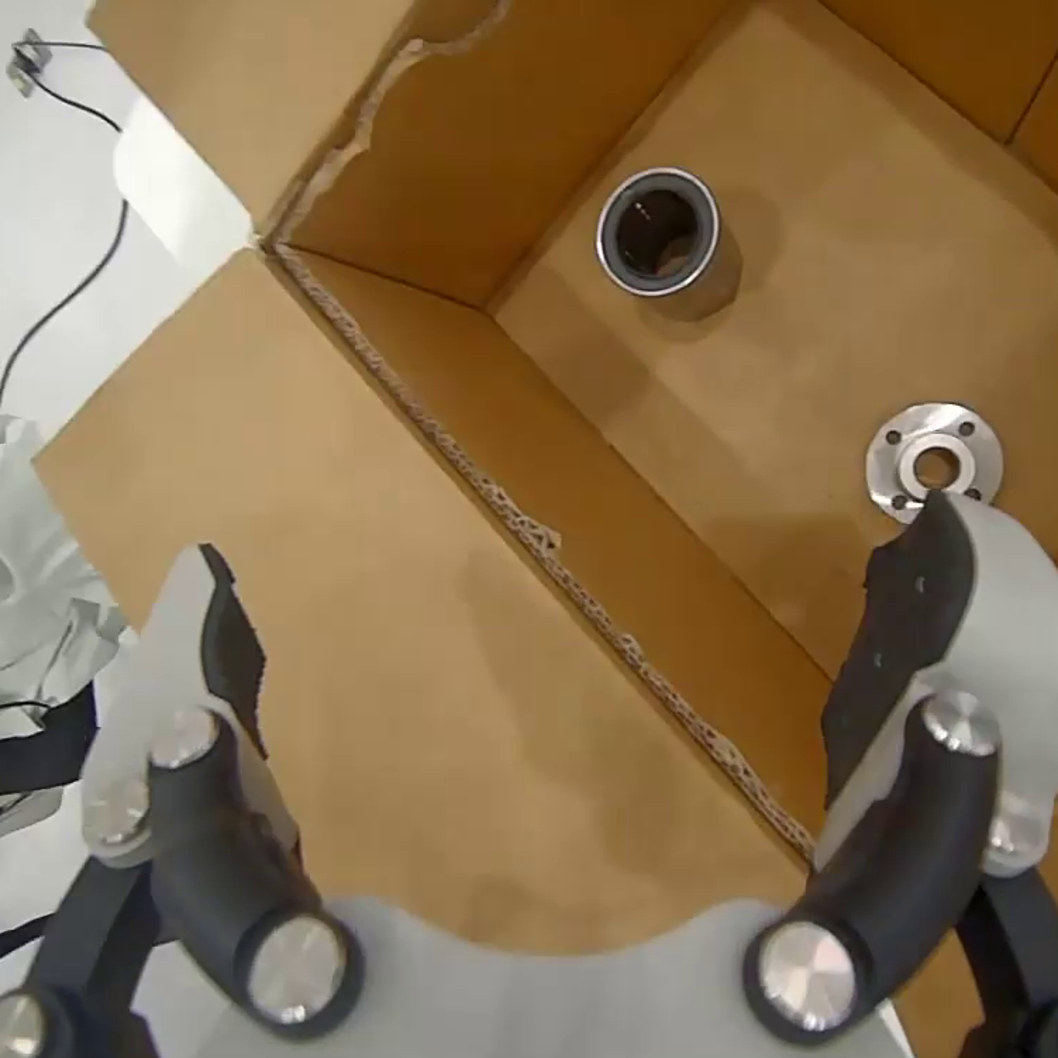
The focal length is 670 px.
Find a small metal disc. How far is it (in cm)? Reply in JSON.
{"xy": [924, 428], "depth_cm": 29.7}
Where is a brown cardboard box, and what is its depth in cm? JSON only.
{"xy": [417, 21], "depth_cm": 22.2}
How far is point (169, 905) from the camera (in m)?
0.07
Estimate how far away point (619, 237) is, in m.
0.28
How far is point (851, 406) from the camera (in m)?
0.32
